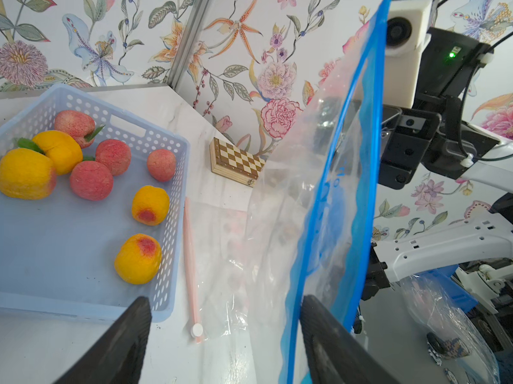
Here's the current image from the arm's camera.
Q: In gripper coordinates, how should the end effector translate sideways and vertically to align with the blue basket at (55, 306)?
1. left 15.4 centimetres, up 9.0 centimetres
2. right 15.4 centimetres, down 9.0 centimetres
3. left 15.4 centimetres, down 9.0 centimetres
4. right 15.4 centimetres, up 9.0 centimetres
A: 3.
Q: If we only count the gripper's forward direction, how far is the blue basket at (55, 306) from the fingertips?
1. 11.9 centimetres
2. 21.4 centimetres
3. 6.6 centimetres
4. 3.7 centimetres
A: 3.
